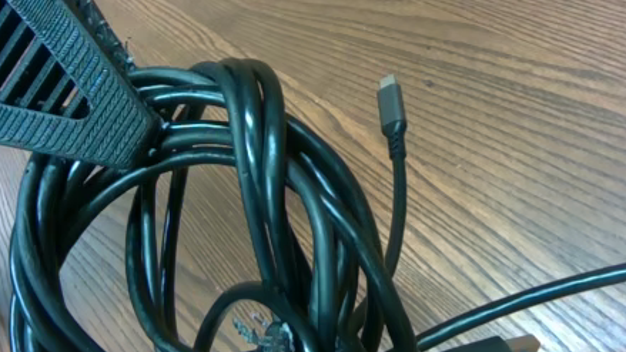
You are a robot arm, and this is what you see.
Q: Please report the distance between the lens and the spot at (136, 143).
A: ~11 cm
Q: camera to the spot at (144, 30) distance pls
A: ~56 cm
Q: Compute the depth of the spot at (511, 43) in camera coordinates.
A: ~34 cm
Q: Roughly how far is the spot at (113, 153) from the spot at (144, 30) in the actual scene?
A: ~50 cm
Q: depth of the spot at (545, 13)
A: ~34 cm
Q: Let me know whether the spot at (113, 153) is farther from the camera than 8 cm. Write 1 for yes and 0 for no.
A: 1
